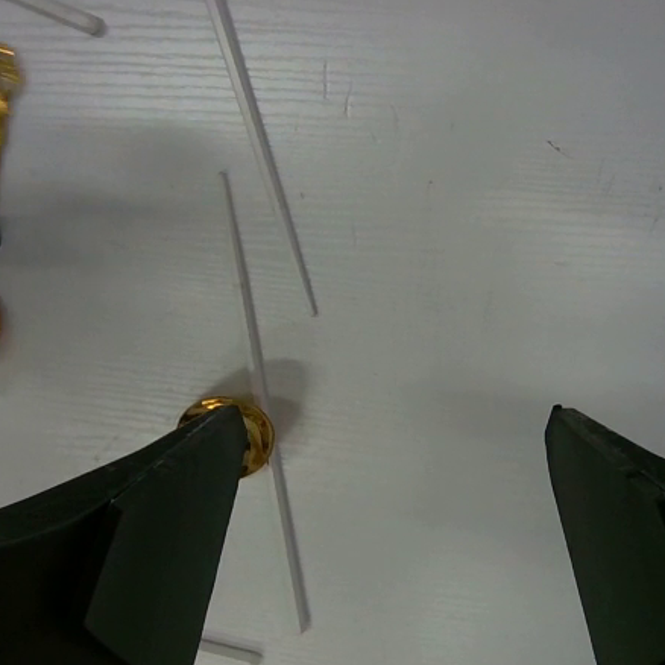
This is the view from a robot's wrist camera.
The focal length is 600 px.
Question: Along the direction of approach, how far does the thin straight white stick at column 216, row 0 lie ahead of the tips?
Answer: Roughly 18.2cm ahead of the tips.

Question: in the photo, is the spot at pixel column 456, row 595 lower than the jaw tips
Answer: Yes.

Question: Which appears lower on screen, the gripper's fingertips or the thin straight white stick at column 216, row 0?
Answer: The gripper's fingertips are lower in the camera image.

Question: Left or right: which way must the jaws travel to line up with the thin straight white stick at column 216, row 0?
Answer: That's left.

